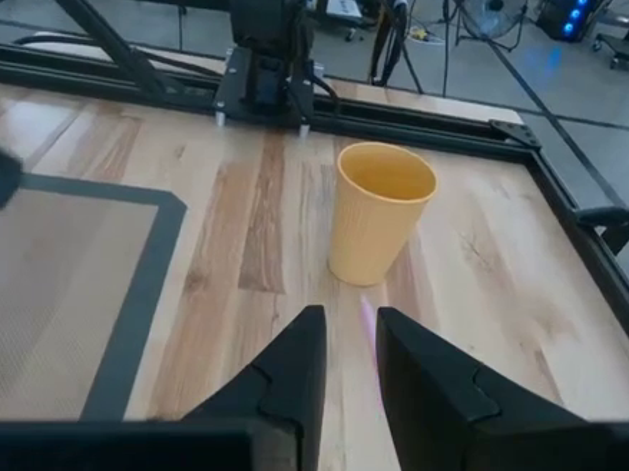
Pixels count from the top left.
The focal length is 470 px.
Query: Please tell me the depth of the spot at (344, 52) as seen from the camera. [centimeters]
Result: approx. 323.6 cm
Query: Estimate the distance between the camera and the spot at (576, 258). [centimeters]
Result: approx. 49.9 cm
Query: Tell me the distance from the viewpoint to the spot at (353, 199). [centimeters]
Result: approx. 35.3 cm
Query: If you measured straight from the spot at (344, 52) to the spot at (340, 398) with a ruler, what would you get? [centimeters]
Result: approx. 322.5 cm
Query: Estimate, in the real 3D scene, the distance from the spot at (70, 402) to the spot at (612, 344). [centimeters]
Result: approx. 43.8 cm
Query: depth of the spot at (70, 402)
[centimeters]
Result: approx. 29.2 cm
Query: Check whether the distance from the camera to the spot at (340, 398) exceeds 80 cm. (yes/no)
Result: no
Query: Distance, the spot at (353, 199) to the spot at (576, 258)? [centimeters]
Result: approx. 29.5 cm
